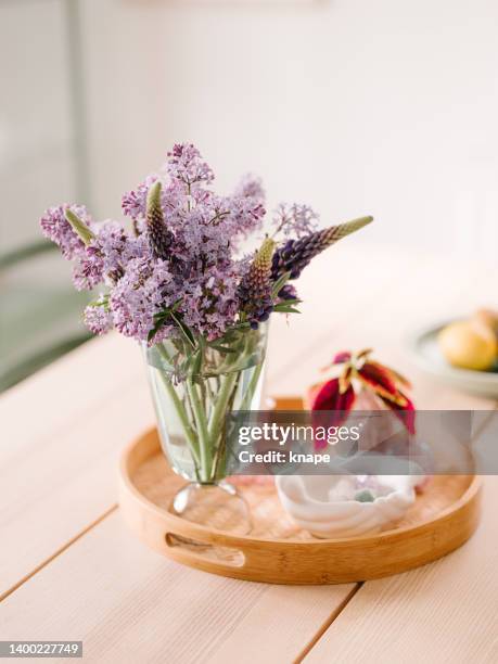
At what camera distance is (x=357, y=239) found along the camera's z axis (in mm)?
3574

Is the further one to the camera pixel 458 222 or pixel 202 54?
pixel 202 54

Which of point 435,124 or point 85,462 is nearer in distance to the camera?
point 85,462

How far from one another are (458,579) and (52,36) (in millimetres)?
3135

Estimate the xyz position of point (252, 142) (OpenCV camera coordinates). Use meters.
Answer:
(0.01, -0.75, 3.69)

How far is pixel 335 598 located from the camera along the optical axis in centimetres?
102

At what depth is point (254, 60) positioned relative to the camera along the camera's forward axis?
356 cm

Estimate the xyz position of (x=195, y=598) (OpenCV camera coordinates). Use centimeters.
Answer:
(-6, 29, 102)

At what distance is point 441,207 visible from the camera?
347 cm

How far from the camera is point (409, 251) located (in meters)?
2.24

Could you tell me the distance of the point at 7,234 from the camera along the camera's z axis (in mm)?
3727

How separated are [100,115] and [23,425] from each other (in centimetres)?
269

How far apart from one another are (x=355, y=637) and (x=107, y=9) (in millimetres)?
3323

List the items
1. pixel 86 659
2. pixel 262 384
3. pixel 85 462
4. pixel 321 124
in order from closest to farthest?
pixel 86 659 < pixel 262 384 < pixel 85 462 < pixel 321 124

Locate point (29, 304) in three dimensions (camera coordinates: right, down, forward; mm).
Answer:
(-929, -117, 3934)

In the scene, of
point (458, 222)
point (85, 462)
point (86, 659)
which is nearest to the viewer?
point (86, 659)

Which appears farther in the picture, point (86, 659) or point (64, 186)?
point (64, 186)

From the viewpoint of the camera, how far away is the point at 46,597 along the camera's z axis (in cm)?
102

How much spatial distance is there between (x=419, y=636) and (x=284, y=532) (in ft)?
0.77

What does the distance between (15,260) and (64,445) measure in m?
0.51

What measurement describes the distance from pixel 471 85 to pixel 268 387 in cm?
210

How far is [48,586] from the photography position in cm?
104

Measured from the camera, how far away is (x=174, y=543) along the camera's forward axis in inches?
43.4
